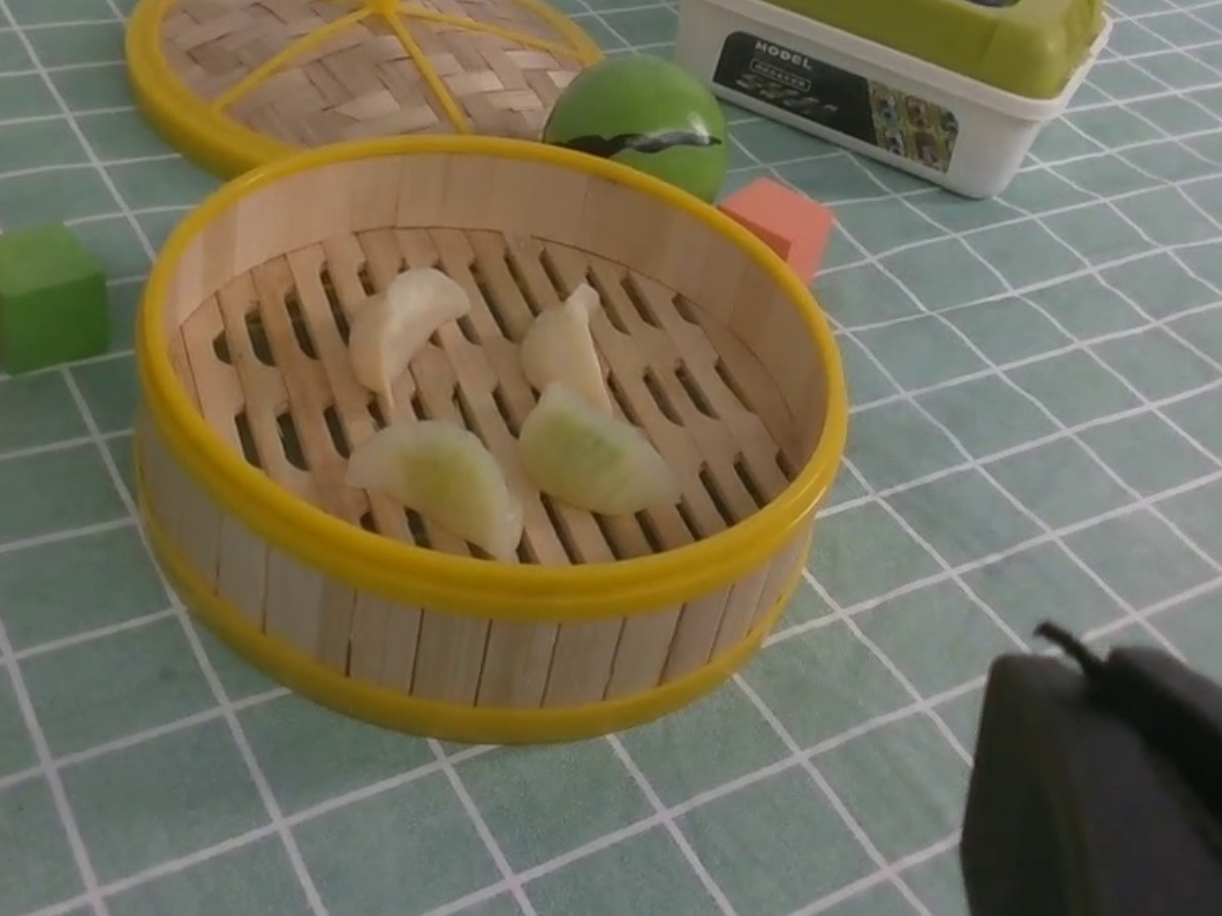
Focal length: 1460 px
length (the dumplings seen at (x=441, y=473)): 51 mm
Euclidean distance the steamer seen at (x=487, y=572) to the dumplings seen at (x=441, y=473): 59 mm
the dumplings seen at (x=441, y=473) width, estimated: 29 mm
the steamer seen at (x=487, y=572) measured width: 209 mm
